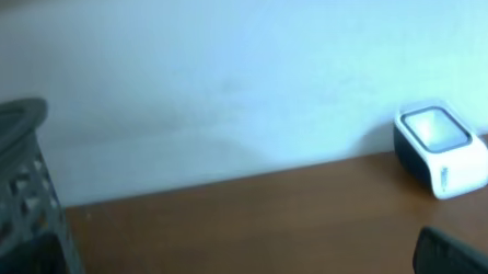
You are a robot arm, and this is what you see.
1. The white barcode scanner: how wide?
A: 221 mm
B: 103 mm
B: 103 mm
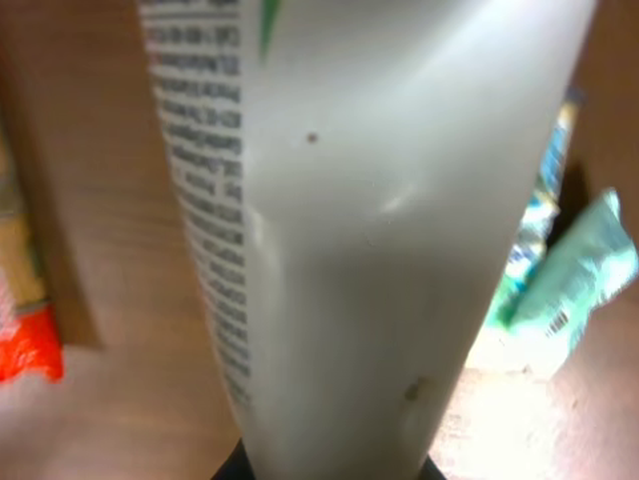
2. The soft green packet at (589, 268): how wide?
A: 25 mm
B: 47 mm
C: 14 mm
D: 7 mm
B: 47 mm
